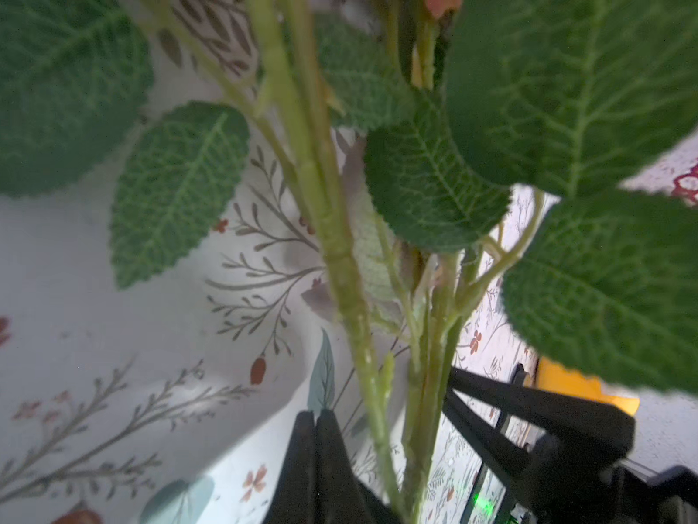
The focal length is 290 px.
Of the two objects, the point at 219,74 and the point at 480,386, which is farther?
the point at 480,386

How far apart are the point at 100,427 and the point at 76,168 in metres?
0.053

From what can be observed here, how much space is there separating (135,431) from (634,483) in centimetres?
17.6

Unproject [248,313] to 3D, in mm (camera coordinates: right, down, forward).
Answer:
(-30, 14, 83)

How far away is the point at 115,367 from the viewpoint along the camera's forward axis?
0.061 metres

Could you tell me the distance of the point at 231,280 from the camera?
0.255 feet

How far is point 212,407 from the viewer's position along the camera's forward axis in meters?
0.080

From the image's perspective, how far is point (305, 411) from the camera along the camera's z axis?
0.274ft

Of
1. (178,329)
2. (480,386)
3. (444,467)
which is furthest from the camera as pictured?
(444,467)

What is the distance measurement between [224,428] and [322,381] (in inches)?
1.51

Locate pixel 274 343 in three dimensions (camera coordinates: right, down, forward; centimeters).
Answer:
(-2.4, 2.4, 9.2)

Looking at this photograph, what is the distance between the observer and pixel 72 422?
5.7cm

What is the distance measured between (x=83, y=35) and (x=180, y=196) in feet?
0.097

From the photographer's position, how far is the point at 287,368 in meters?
0.098

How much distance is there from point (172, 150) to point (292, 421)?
0.292 ft

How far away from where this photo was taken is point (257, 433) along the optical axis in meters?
0.093

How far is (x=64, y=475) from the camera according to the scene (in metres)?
0.057

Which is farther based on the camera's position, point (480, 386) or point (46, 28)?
point (480, 386)

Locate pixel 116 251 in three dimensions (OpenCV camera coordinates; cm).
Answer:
(-4.8, -0.2, 5.6)

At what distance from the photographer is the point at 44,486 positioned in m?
0.055

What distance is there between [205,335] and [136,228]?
0.101 ft

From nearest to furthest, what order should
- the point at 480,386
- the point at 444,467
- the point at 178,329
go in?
the point at 178,329, the point at 480,386, the point at 444,467

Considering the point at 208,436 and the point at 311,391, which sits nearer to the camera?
the point at 208,436
